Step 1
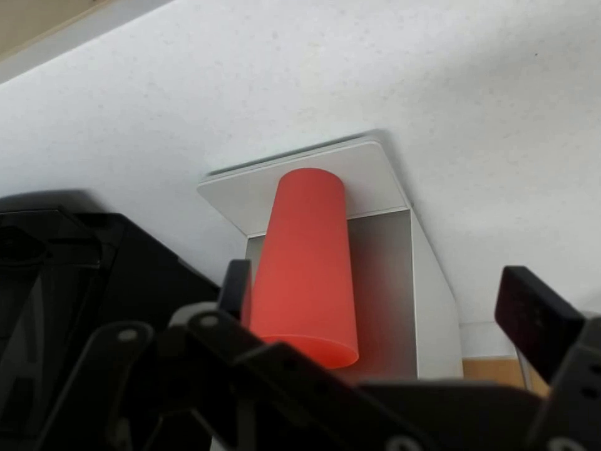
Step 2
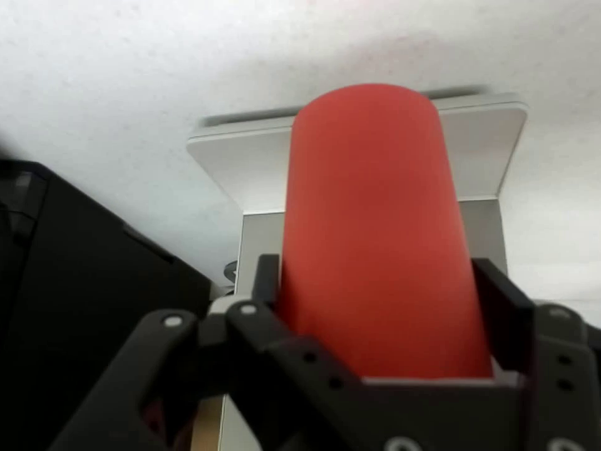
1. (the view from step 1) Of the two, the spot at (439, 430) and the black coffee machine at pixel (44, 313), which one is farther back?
the black coffee machine at pixel (44, 313)
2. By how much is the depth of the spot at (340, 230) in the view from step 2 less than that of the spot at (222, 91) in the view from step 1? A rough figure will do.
9 in
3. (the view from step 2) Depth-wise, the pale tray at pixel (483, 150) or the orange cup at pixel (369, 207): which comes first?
the orange cup
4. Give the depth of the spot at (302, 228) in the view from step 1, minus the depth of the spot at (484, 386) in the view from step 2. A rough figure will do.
10 in
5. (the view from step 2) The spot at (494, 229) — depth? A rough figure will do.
approx. 12 in
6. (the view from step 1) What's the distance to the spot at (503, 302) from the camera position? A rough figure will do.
approx. 6 in
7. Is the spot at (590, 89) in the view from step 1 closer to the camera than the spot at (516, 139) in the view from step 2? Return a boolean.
false
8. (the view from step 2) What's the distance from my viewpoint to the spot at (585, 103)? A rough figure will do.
approx. 10 in
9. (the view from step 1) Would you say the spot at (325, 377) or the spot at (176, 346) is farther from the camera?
the spot at (176, 346)
